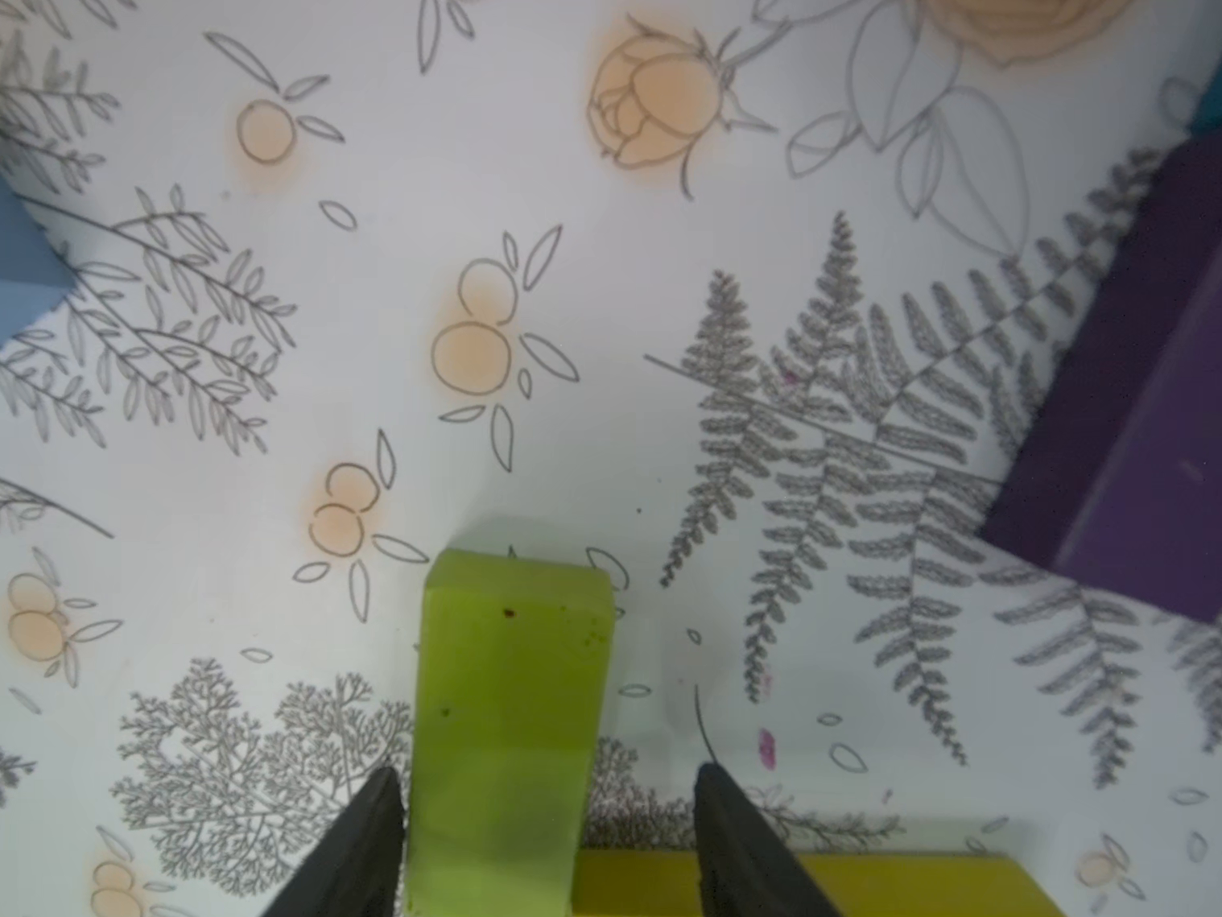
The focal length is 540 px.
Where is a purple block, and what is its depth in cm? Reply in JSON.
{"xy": [1147, 494], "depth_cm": 7.8}
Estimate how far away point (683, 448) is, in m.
0.092
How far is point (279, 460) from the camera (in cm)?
9.3
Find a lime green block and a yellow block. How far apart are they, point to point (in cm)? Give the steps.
Lime green block: at (519, 618), depth: about 8.3 cm
Yellow block: at (938, 910), depth: about 9.8 cm
Difference across the image: about 9.2 cm
Depth difference = 9.8 - 8.3 = 1.5 cm
Straight-line distance = sqrt(difference across the image^2 + depth difference^2) = sqrt(9.2^2 + 1.5^2) = 9.3 cm
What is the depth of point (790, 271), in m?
0.085
